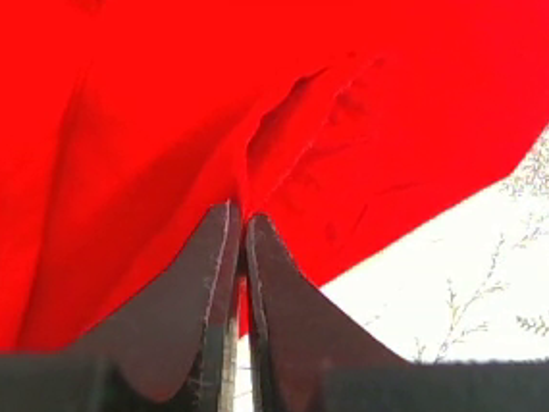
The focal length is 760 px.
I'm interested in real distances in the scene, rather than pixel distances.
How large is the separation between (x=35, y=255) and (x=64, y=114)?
47 mm

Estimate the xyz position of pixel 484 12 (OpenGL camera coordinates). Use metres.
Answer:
(0.085, 0.079, -0.304)

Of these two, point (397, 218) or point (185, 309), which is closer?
point (185, 309)

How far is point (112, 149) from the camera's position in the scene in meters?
0.253

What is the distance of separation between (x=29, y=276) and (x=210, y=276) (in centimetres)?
16.2

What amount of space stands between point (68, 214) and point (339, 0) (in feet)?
0.411

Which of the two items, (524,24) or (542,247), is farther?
(542,247)

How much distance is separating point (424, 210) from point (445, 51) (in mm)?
64

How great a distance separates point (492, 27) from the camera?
30.6cm

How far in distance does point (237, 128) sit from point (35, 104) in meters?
0.069

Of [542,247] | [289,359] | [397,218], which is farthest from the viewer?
[542,247]

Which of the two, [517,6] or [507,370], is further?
[517,6]

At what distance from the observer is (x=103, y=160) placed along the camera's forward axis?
253mm

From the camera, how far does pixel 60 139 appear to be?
24.5 cm

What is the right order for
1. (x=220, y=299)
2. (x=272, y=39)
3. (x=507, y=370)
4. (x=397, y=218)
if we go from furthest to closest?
1. (x=397, y=218)
2. (x=272, y=39)
3. (x=220, y=299)
4. (x=507, y=370)

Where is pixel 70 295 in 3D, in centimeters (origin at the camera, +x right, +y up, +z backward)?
(-6.9, -3.0, -25.7)

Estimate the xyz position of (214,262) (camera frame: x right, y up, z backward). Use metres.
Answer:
(-0.009, -0.008, -0.111)

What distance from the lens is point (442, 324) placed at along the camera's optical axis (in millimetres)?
322

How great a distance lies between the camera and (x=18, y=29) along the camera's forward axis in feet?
0.770

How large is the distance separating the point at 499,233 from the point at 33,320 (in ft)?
0.629

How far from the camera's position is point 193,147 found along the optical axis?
0.262m

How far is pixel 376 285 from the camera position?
0.307 meters

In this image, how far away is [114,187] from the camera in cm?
25.6
